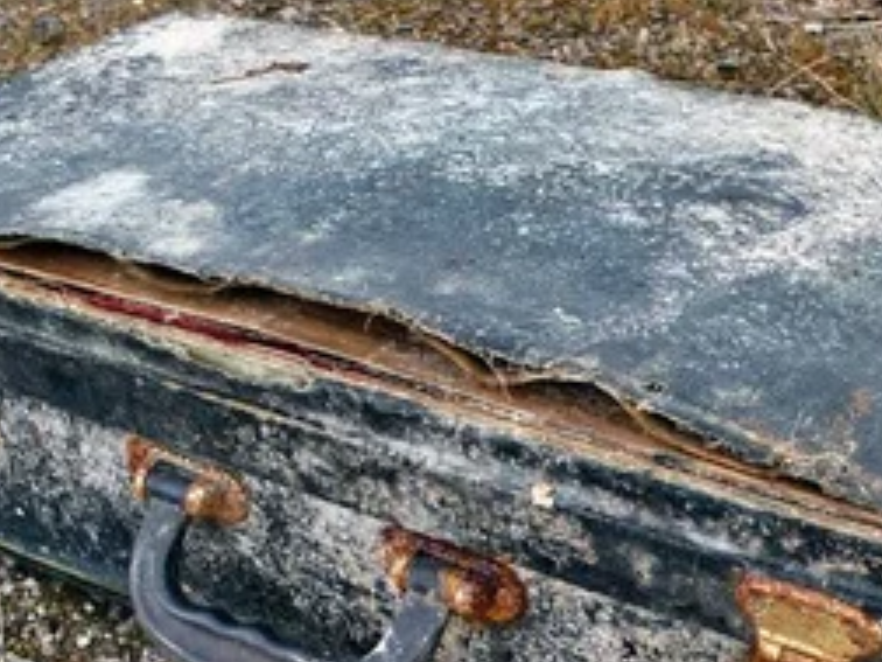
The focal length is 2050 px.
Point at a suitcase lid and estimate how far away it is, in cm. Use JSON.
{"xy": [649, 257], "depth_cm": 71.7}
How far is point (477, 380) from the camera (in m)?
0.669
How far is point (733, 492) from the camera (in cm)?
62.7
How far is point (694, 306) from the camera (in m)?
0.687
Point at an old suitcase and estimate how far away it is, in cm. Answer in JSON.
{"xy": [579, 418], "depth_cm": 65.5}
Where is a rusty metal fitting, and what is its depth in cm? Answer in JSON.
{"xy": [456, 576], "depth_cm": 69.5}
